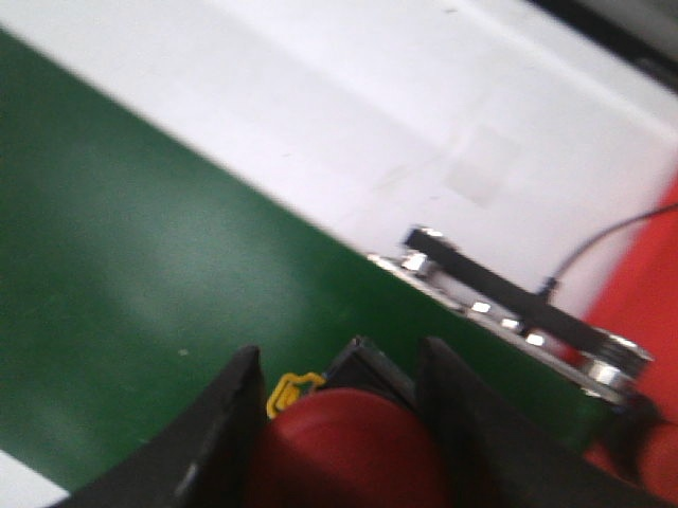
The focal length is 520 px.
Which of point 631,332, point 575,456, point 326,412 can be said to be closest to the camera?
point 575,456

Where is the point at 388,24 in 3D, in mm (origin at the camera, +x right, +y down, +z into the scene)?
(30, -122, 296)

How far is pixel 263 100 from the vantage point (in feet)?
0.973

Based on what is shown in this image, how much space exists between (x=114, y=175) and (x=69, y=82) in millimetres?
45

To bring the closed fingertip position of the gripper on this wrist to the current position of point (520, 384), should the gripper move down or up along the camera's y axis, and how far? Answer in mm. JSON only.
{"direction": "down", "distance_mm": 28}

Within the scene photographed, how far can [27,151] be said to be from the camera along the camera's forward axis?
22.6 centimetres

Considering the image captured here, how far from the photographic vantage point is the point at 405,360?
22.0 cm

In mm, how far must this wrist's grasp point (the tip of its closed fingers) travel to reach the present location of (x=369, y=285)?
106

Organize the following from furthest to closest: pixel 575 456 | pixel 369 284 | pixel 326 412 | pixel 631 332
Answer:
1. pixel 631 332
2. pixel 369 284
3. pixel 326 412
4. pixel 575 456

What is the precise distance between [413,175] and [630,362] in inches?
5.48

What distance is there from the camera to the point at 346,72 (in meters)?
0.296

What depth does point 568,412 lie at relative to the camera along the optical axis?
8.61 inches

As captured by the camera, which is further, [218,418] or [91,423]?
[91,423]

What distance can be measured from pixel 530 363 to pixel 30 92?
242 mm

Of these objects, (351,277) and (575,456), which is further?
(351,277)

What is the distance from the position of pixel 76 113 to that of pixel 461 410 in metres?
0.210

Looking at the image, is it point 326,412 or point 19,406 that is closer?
point 326,412

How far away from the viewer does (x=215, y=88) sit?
0.297 metres

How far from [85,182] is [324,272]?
110mm

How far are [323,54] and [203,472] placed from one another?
266 millimetres

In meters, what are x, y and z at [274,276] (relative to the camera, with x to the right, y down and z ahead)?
(-0.026, 0.015, 0.223)

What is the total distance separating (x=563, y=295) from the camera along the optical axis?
0.931 feet

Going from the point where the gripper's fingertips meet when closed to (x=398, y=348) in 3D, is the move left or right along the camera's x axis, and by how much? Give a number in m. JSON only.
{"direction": "right", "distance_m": 0.024}

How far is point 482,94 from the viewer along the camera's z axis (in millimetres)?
294

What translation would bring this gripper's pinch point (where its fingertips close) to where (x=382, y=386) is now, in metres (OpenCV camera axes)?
(0.011, 0.012, 0.042)

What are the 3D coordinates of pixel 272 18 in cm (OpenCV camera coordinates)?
(-3.6, -12.7, 29.8)

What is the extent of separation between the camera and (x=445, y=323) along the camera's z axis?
220mm
